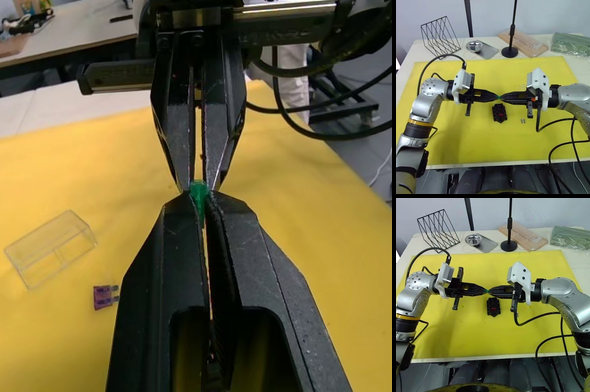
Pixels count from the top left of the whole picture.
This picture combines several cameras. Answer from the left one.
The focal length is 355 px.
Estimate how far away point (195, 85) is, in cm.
13.8
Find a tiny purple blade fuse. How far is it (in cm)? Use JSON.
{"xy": [104, 296], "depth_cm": 24.7}
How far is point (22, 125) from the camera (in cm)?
59.1
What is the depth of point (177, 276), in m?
0.064
